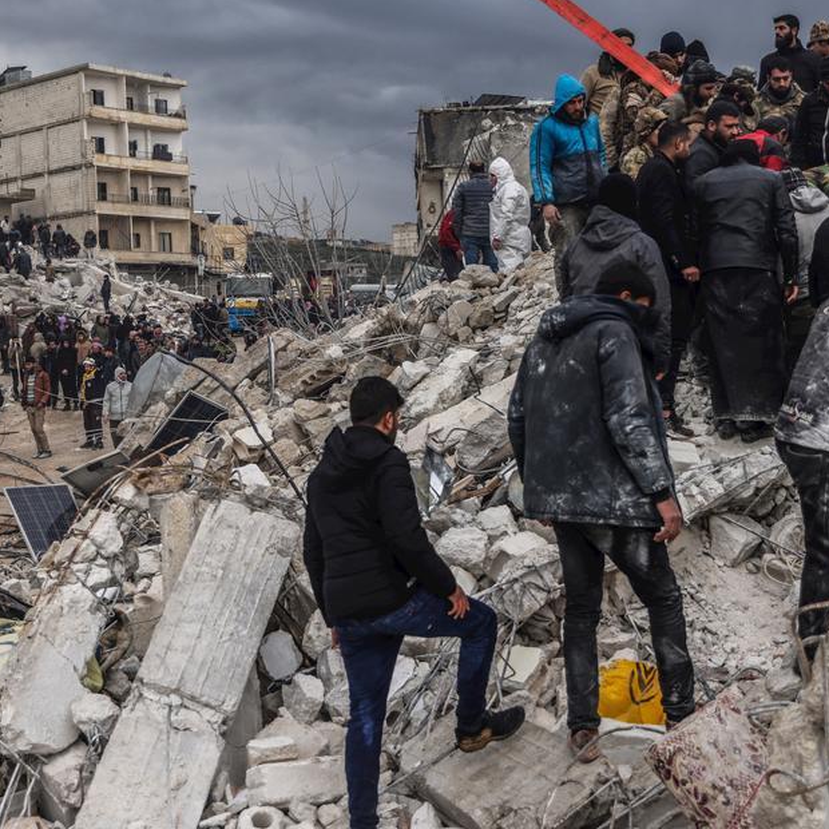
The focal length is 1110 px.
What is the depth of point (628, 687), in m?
4.188
